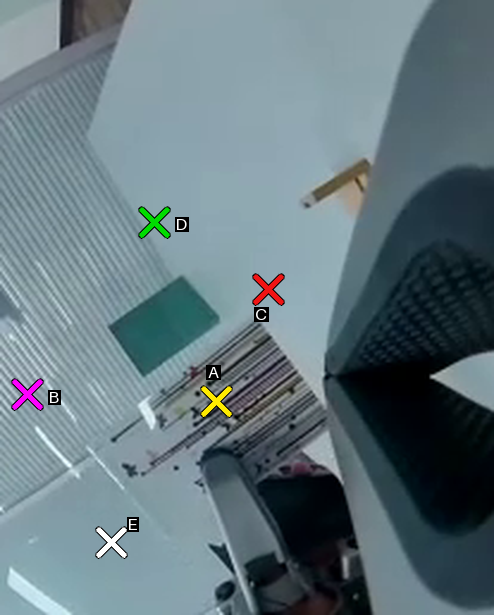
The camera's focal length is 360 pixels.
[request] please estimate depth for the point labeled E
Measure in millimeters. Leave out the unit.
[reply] 1136
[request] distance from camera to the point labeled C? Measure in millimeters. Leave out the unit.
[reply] 625
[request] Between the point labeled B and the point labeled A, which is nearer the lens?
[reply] point labeled A
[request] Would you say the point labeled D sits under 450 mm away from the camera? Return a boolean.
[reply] false
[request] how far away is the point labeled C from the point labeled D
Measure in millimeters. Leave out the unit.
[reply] 438
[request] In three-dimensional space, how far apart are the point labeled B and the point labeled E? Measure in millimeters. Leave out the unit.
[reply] 699
